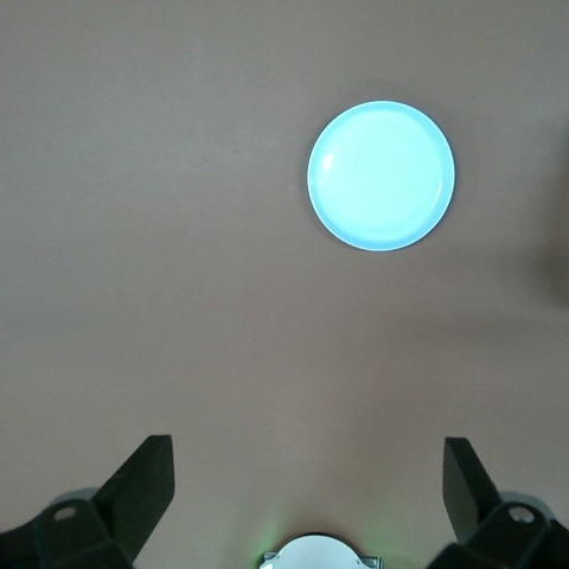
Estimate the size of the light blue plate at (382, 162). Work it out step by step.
True span ~ 18.5 cm
Opposite edges: (328, 228), (433, 124)
Span in pixels = sqrt((433 - 328)**2 + (228 - 124)**2) = 148 px
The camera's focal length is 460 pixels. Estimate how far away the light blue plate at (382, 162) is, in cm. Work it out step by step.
Distance from the camera = focal length * true span / span in pixels = 460 * 18.5 / 148 = 57.5 cm
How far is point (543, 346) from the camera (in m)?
0.64
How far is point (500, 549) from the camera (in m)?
0.09
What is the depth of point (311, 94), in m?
0.58
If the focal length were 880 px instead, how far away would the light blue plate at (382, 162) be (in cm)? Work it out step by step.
Distance from the camera = focal length * true span / span in pixels = 880 * 18.5 / 148 = 110.0 cm
